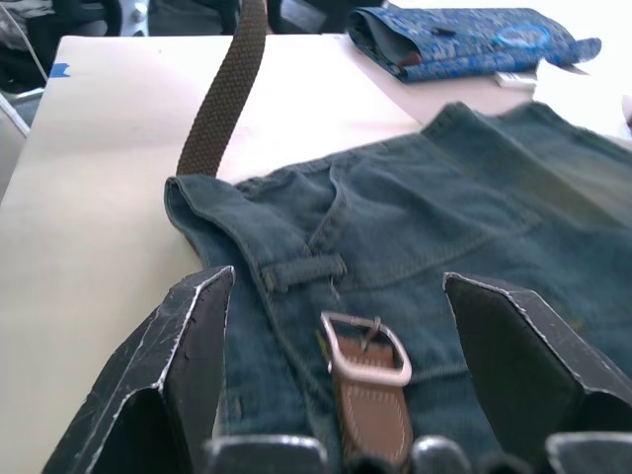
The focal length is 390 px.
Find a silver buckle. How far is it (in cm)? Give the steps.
Location: (396, 377)
Edge pixels: (329, 345), (407, 356)
Span in the image = √((407 − 329)² + (356 − 345)²) = 79 px
True span ≈ 3.6 cm
Distance from the camera = focal length × true span / span in the image = 390 × 3.6 / 79 = 17.8 cm
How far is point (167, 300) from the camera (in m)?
0.074
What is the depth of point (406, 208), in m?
0.296
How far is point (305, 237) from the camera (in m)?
0.255
